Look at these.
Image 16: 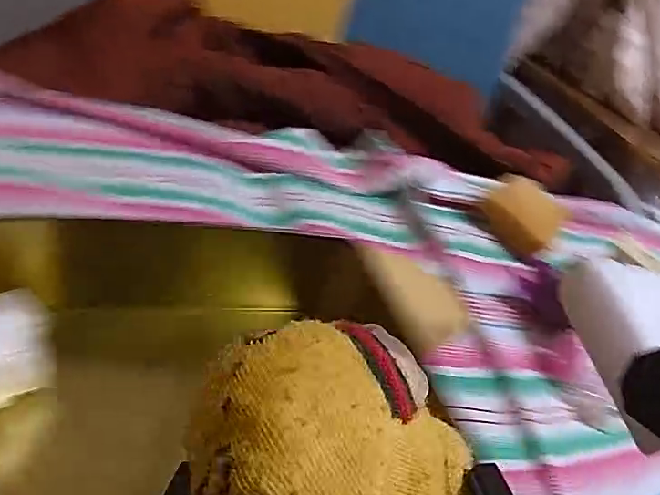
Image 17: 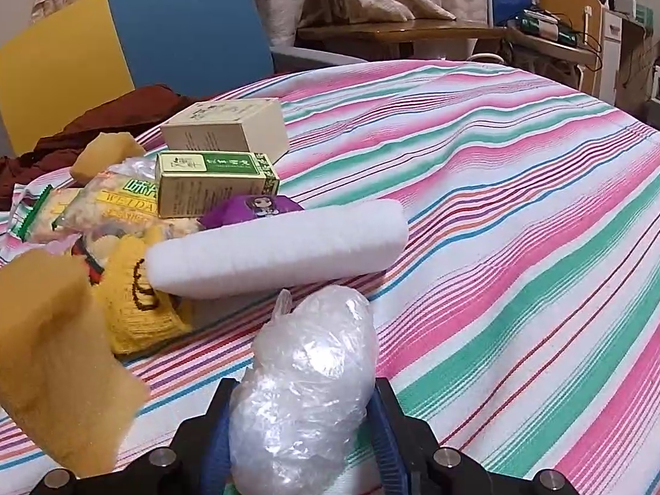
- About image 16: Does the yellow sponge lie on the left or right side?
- Right
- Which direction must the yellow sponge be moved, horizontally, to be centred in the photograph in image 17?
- Right
